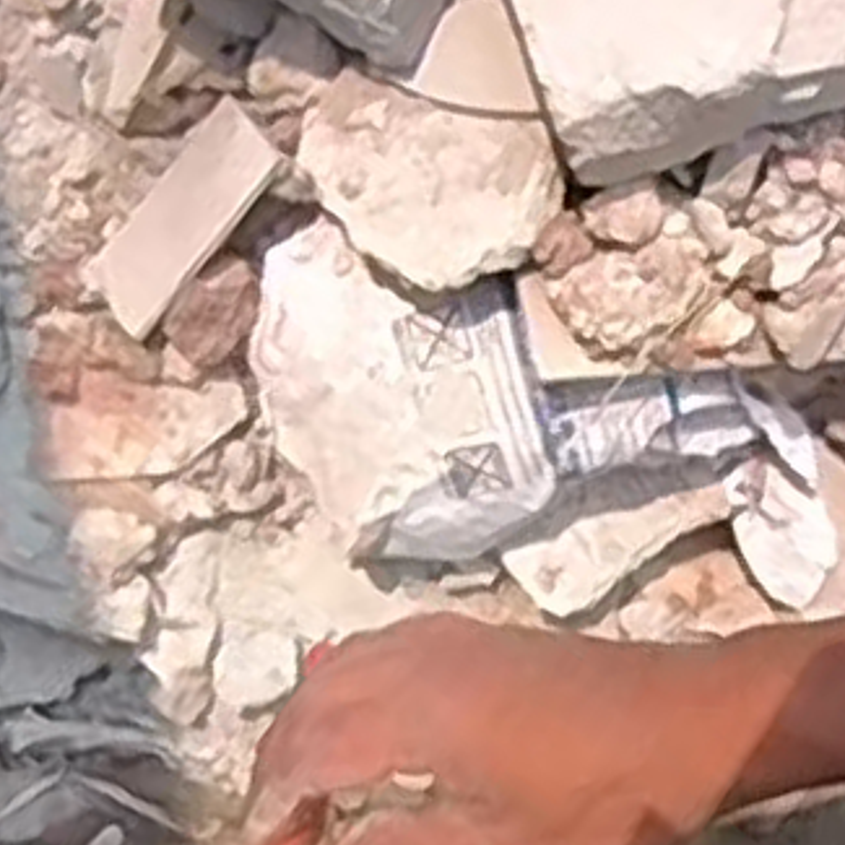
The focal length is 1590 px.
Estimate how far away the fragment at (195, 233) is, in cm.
107.5
